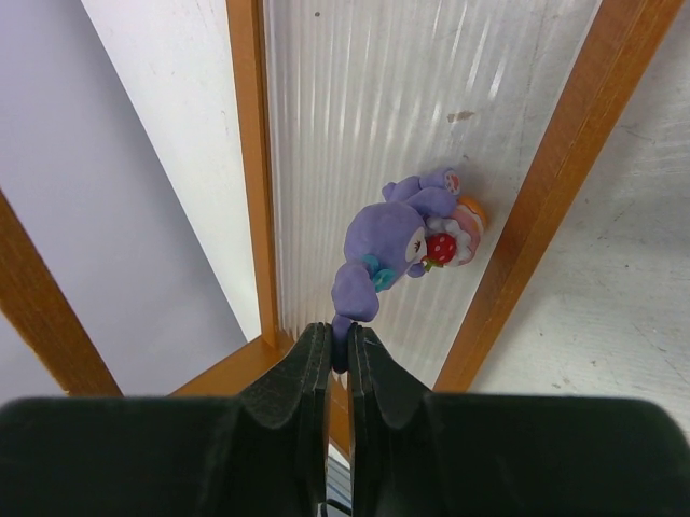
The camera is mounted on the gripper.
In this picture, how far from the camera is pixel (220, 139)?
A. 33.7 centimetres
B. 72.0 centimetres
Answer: A.
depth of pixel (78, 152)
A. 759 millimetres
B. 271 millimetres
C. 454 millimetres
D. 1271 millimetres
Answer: C.
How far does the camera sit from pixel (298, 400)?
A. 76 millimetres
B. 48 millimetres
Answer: A.
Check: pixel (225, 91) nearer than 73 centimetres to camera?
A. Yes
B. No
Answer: A.
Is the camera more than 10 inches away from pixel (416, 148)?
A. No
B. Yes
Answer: A.
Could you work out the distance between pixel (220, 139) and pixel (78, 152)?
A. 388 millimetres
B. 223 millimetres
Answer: B.
